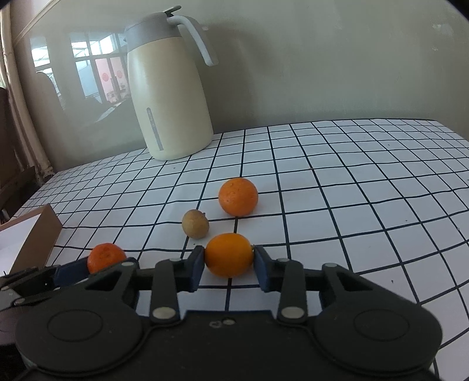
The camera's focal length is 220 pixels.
Operator: Looking at this image, is the small tan round fruit near (196, 226) too wide for a gripper whose fingers open to 0.4 in? (yes/no)
Robot: Yes
Operator: Okay, so there's the cream thermos jug. Is the small tan round fruit near (196, 226) farther from the camera than that, or closer?
Robot: closer
Operator: Vertically in the frame, which direction is the cream thermos jug from the small tan round fruit near (196, 226): down or up?
Robot: up
